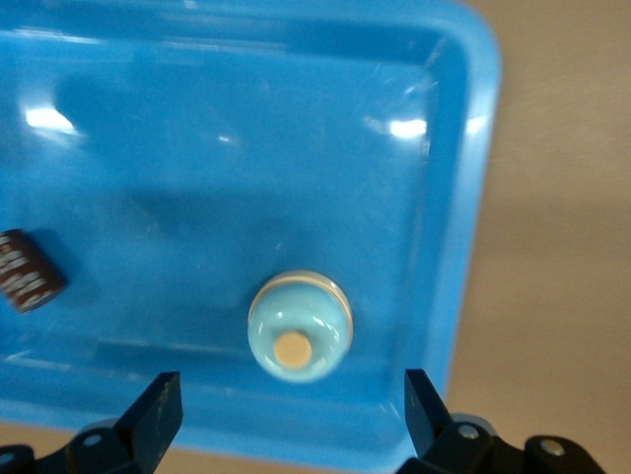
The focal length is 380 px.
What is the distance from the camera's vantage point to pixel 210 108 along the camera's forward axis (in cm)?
22.4

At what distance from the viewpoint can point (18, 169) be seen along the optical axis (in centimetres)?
24.1

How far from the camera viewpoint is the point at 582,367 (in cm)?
23.9

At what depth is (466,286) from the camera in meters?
0.235

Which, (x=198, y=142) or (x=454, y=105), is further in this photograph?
(x=198, y=142)

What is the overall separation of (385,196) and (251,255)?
0.090m

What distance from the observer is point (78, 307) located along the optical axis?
25.7 cm

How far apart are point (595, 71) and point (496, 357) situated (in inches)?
6.90

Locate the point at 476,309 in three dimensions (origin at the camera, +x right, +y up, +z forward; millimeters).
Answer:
(99, -44, 237)

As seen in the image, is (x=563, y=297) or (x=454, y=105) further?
(x=563, y=297)

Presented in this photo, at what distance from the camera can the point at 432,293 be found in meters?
0.208

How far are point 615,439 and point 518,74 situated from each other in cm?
23.8

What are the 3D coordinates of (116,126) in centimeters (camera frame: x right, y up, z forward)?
(-12.2, 6.8, 23.1)

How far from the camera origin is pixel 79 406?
0.247 metres

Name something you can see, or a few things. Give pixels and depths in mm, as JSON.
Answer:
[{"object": "tray", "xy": [462, 129], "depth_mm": 190}]

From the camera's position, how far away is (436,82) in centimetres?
21.0

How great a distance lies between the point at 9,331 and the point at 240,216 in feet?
0.619

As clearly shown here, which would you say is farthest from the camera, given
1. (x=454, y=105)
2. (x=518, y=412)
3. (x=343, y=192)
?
(x=518, y=412)
